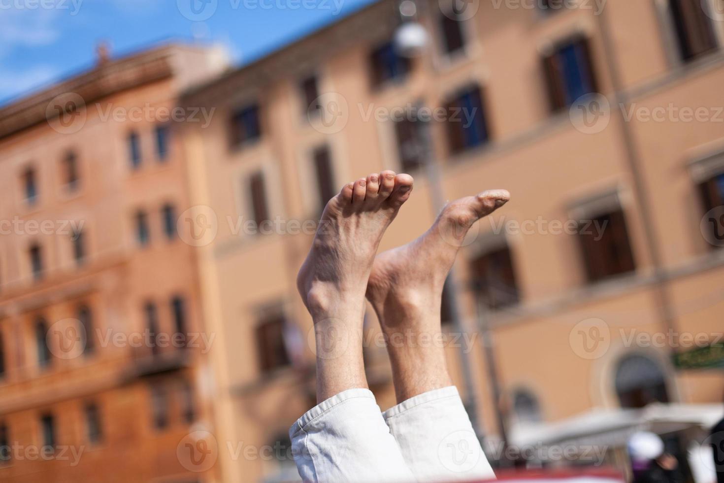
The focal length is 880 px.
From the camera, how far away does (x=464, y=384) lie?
1669cm

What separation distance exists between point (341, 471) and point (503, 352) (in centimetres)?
1511

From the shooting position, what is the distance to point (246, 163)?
72.3 ft

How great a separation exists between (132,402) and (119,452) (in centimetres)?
141

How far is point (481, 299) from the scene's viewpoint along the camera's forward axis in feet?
54.8

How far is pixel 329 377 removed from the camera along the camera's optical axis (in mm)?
2316

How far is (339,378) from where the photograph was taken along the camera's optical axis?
7.55 feet

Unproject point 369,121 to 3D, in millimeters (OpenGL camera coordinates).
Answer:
(159, 2663, -19656)

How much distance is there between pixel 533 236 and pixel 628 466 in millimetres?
6890

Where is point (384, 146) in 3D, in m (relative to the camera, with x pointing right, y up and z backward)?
(0.50, 2.10, -19.39)

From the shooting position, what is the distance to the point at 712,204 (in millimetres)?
14781

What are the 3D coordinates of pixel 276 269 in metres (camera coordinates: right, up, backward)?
(-2.04, -0.68, -21.06)

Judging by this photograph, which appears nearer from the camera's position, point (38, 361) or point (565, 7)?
point (565, 7)

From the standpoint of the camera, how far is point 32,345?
26.3 meters

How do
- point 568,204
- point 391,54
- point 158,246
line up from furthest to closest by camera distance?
1. point 158,246
2. point 391,54
3. point 568,204

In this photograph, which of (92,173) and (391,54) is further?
(92,173)

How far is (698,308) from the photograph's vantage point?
1458cm

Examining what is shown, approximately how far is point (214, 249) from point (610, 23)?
452 inches

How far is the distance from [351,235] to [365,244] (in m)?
0.05

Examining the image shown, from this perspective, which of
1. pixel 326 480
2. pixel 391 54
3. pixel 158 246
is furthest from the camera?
pixel 158 246

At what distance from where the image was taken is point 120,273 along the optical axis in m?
24.5

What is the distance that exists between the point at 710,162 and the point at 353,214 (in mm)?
13635

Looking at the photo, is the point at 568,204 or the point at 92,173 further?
the point at 92,173
